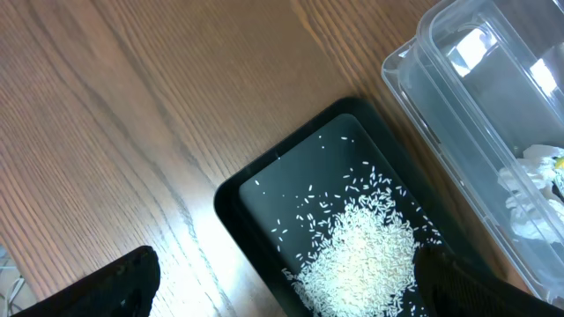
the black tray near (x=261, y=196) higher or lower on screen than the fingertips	higher
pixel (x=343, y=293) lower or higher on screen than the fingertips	lower
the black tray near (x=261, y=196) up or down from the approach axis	down
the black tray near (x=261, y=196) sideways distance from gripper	left: 0.025 metres
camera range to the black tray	0.325 metres
